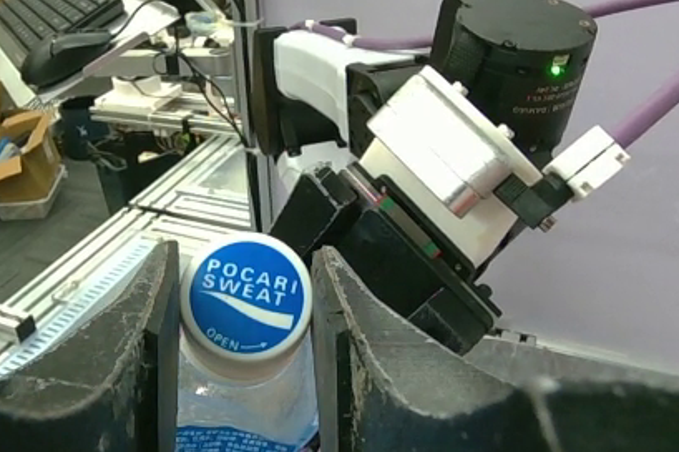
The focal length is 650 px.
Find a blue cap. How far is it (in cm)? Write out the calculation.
Position in the image: (248, 288)
Opposite edges: (246, 233), (246, 361)
Apparent span = 361 - 233 = 128 px
True span ≈ 2.7 cm
Depth = focal length × true span / apparent span = 650 × 2.7 / 128 = 13.7 cm
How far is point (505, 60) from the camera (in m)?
0.252
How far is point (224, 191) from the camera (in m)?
1.158
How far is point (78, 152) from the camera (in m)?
3.142
